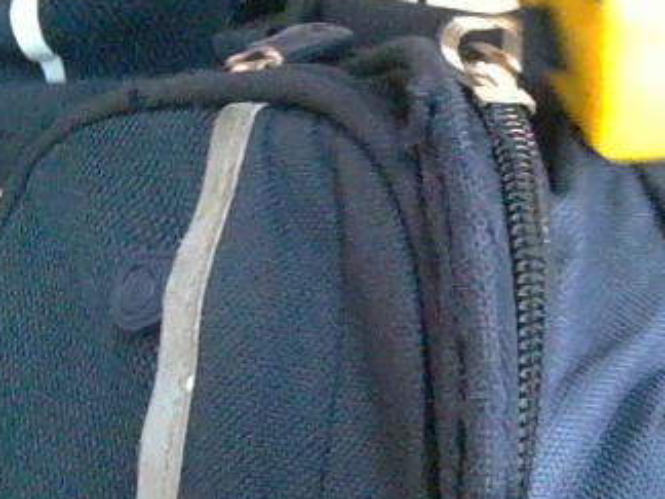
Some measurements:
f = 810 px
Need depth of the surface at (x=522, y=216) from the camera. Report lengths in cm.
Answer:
9.6
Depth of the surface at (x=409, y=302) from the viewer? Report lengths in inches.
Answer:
4.2
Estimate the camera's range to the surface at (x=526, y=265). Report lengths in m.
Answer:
0.093
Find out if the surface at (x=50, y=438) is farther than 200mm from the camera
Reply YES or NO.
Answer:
NO.
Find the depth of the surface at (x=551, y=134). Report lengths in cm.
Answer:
12.8
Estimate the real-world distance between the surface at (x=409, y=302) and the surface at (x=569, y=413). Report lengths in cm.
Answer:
2.7
